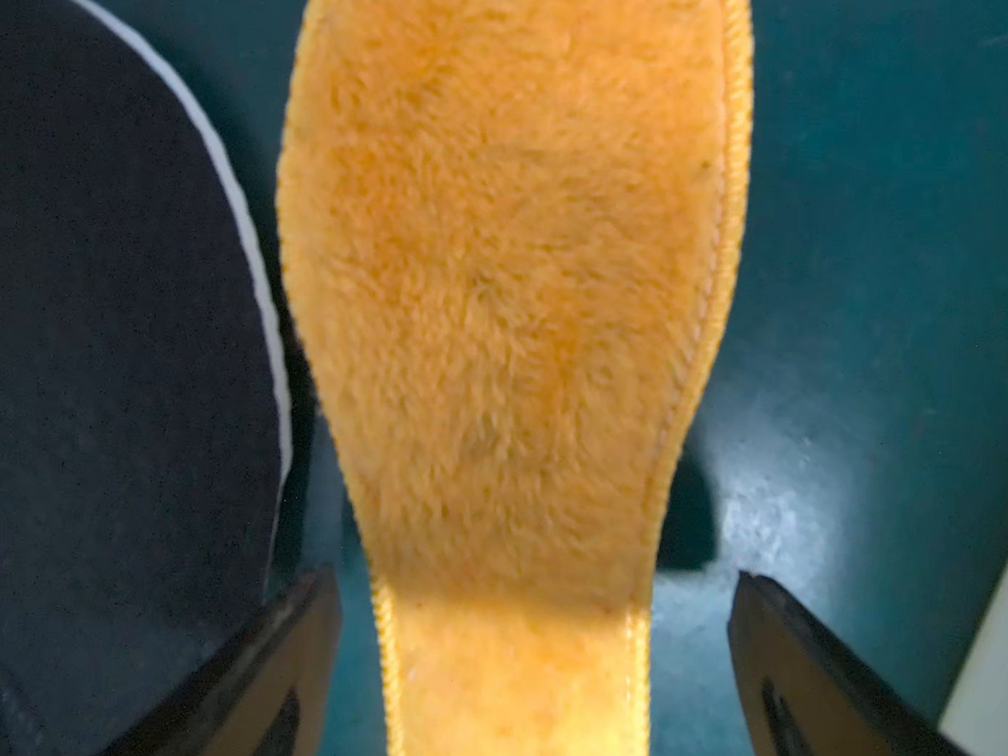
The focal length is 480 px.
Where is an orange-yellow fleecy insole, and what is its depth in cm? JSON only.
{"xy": [513, 199], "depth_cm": 7.8}
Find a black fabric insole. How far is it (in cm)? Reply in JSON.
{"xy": [76, 397], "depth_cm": 9.4}
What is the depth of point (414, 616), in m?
0.095
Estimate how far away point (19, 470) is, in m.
0.099
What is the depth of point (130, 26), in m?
0.083
